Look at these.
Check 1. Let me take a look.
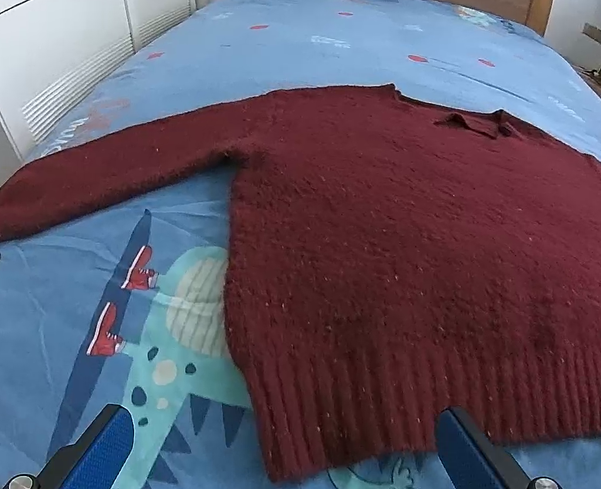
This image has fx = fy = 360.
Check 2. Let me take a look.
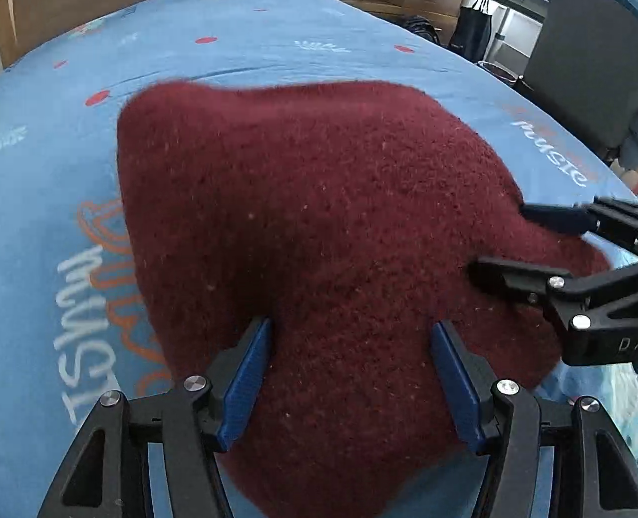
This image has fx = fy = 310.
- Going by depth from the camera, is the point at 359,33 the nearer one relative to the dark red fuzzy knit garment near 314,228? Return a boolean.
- false
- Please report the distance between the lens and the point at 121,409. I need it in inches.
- 2.5 in
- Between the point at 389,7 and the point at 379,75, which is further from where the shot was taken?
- the point at 389,7
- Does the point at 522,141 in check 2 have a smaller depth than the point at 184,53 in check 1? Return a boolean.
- true
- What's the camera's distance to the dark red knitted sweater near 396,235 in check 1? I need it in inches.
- 11.0 in
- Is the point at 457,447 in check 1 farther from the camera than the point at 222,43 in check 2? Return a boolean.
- false
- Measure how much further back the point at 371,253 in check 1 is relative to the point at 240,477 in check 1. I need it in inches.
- 3.6 in
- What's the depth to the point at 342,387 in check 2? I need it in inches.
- 4.0 in
